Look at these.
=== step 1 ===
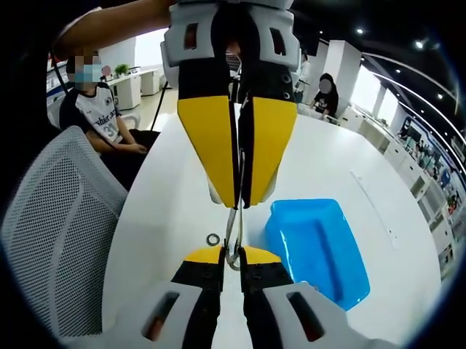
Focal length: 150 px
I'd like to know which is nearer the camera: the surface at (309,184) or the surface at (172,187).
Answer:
The surface at (172,187)
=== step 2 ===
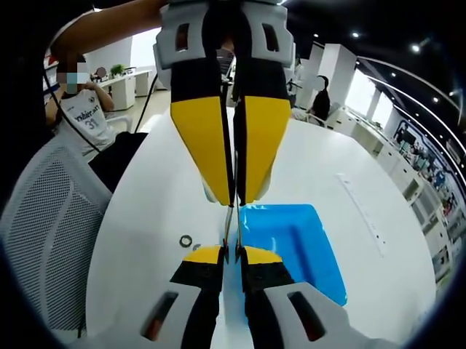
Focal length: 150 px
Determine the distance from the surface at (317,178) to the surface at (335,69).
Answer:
4.366 m
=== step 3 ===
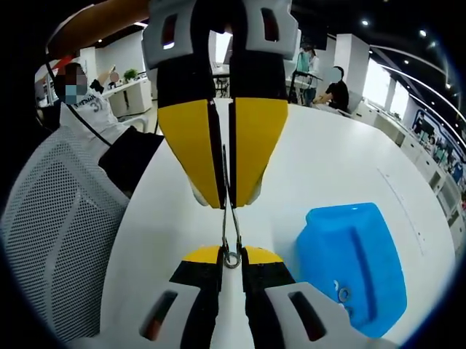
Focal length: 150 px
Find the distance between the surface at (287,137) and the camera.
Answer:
0.356 m
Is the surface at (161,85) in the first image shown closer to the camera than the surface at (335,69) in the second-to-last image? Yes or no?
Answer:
No
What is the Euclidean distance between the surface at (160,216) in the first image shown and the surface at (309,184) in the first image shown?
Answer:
0.298 m
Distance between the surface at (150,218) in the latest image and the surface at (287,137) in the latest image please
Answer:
0.338 m
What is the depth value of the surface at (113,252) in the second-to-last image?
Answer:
0.151 m
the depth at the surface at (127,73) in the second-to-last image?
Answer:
2.529 m
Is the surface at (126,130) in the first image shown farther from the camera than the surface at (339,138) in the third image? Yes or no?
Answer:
Yes
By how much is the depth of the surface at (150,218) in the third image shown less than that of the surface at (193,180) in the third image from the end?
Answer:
0.096 m
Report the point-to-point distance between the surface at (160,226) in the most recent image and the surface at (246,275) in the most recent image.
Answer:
0.139 m
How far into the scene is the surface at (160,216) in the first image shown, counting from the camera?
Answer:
0.208 m
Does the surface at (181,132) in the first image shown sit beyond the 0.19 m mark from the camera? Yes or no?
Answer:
Yes
